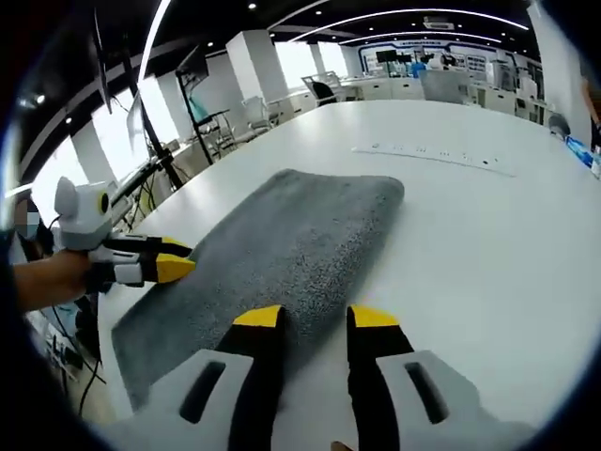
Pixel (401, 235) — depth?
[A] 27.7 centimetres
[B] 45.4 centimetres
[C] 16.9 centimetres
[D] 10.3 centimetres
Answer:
C
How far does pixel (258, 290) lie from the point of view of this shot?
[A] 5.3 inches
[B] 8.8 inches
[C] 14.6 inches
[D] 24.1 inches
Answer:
A
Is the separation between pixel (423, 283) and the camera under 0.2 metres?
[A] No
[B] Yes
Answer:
B
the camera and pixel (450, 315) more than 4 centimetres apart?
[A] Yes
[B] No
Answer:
A
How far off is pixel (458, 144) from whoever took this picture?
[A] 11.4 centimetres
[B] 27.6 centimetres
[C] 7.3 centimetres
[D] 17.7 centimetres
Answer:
B
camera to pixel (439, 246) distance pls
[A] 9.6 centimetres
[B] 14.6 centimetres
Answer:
B
